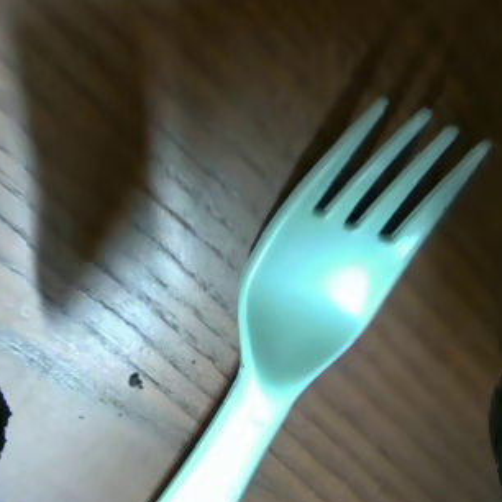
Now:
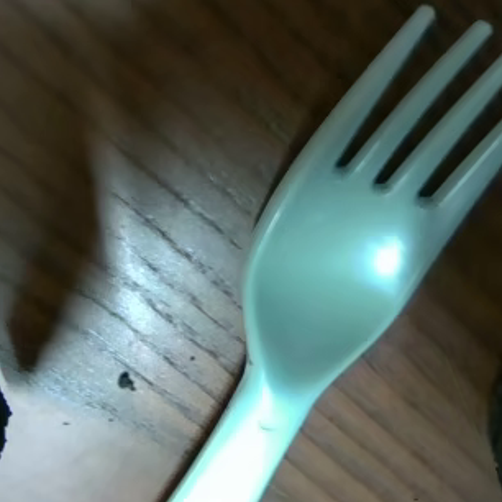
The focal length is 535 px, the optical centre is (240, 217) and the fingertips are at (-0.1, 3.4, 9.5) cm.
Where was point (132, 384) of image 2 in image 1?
[140, 383]
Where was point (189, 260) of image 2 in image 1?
[194, 279]
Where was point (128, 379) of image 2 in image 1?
[137, 379]
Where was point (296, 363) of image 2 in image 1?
[279, 369]
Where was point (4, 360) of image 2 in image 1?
[33, 359]
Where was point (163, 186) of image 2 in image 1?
[175, 217]
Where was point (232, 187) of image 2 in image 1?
[231, 221]
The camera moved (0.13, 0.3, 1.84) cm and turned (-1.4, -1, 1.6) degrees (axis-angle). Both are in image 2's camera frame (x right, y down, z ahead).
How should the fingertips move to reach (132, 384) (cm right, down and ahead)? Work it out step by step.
In image 1: (140, 383)
Lens distortion: small
With the camera's turn undone = (140, 383) rotated by (1.4, 1, -1.6) degrees = (155, 371)
Shift in x = 155 - 132 = 23 px
Pixels from centre = 155 - 240 = -85 px
Depth = (focal length * move right - pixels from centre * move ahead) / shift = (535 * 0.13 - (-85) * 1.84) / 23 = (69.55 - (-156.4)) / 23 = 225.95 / 23 = 9.8 cm
Right of the camera = (x - centre x) * depth / focal length = (132 - 240) * 9.8 / 535 = -2.0 cm
Down from the camera = (y - centre y) * depth / focal length = (384 - 217) * 9.8 / 535 = 3.1 cm
Offset = (right, down, depth) - fingertips = (-2.0, 3.1, 9.8) - (-0.1, 3.4, 9.5) = (-1.9, -0.3, 0.3) cm
If I closed now, would that point be between the fingertips? yes
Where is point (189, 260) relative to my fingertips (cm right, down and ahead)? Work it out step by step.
In image 1: (194, 279)
Lens distortion: small
With the camera's turn undone = (194, 279) rotated by (1.4, 1, -1.6) degrees = (205, 267)
Shift in x = 205 - 189 = 16 px
Pixels from centre = 205 - 240 = -35 px
Depth = (focal length * move right - pixels from centre * move ahead) / shift = (535 * 0.13 - (-35) * 1.84) / 16 = (69.55 - (-64.4)) / 16 = 133.95 / 16 = 8.4 cm
Right of the camera = (x - centre x) * depth / focal length = (189 - 240) * 8.4 / 535 = -0.8 cm
Down from the camera = (y - centre y) * depth / focal length = (260 - 217) * 8.4 / 535 = 0.7 cm
Offset = (right, down, depth) - fingertips = (-0.8, 0.7, 8.4) - (-0.1, 3.4, 9.5) = (-0.7, -2.7, -1.1) cm
If I closed now, would that point be between the fingertips? no
